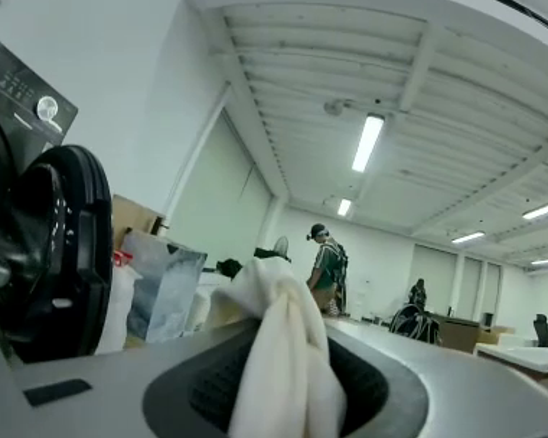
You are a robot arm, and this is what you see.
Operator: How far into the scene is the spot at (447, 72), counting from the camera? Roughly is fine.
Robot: About 1.4 m.
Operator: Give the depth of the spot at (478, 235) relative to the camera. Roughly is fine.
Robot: It's 3.8 m away.
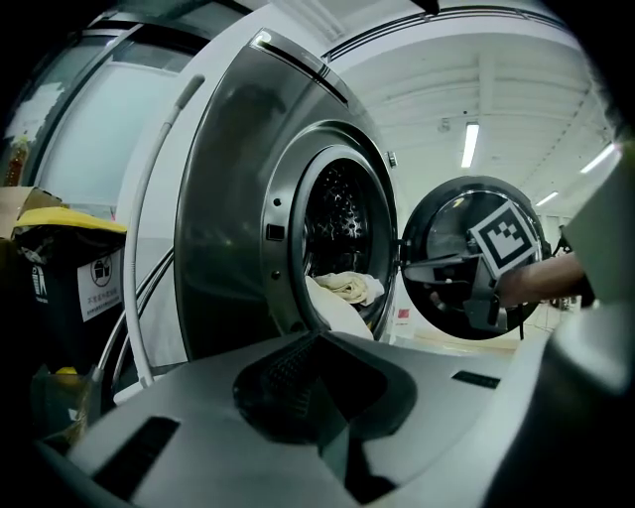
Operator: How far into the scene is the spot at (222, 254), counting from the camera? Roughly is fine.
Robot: About 0.1 m.
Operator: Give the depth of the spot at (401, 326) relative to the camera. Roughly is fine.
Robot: It's 0.8 m away.
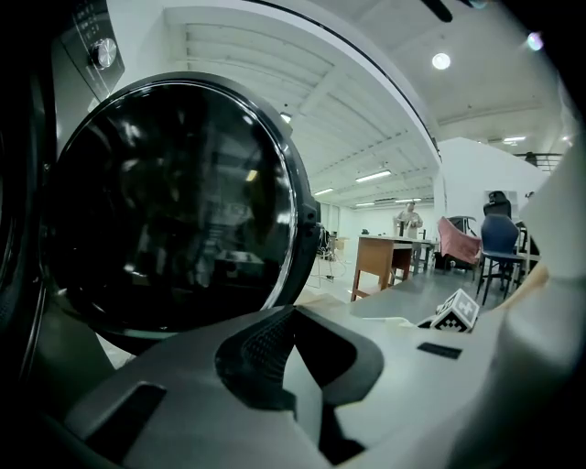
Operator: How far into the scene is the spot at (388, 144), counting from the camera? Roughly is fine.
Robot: About 2.3 m.
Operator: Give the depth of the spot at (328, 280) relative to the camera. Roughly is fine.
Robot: It's 2.2 m away.
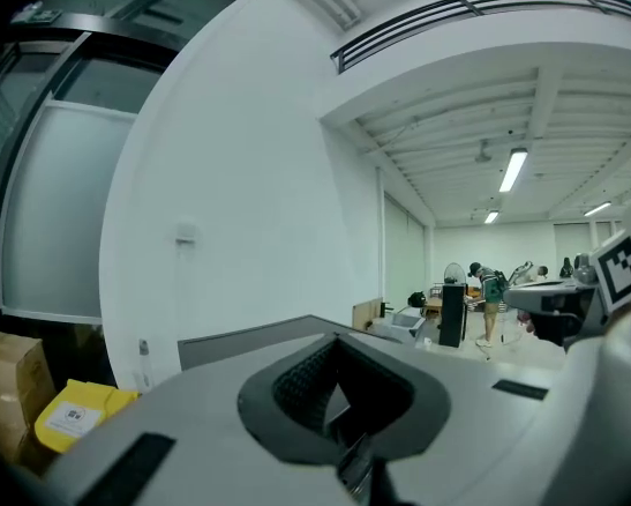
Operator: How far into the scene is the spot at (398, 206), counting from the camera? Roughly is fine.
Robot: About 3.2 m.
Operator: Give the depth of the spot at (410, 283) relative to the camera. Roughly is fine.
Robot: It's 3.7 m away.
